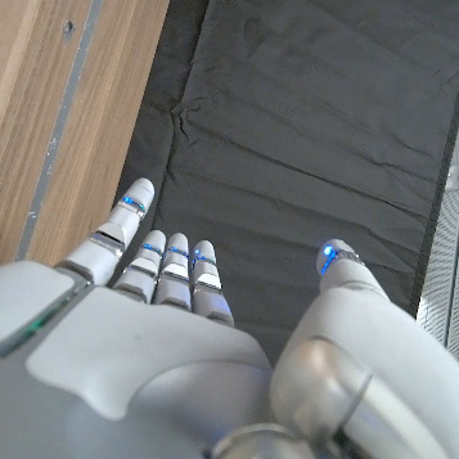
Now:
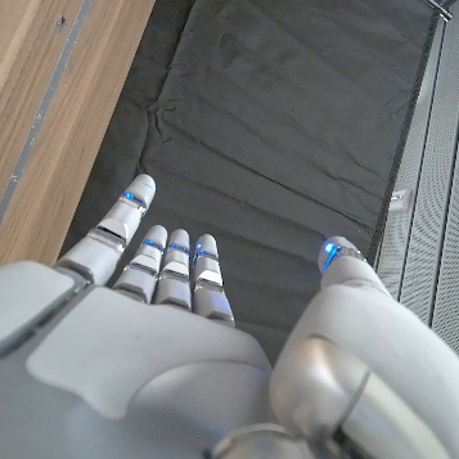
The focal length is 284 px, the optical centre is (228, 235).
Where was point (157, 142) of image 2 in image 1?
[183, 146]
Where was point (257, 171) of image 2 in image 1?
[292, 166]
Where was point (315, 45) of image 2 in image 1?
[350, 17]
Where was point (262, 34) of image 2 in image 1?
[289, 12]
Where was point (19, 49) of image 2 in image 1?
[20, 67]
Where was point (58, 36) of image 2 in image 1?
[67, 45]
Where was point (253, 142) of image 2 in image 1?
[286, 134]
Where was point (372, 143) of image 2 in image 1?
[421, 120]
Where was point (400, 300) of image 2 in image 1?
[455, 289]
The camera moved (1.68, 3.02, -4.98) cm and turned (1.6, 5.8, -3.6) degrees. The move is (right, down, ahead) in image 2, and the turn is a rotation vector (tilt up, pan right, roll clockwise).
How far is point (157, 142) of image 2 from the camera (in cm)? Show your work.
In image 1: (183, 146)
Lens distortion: small, but non-square pixels can throw off triangulation
Depth by eye ≈ 68.2 cm
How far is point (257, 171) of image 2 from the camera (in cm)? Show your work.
In image 1: (292, 166)
Lens distortion: small, but non-square pixels can throw off triangulation
Depth by eye ≈ 79.3 cm
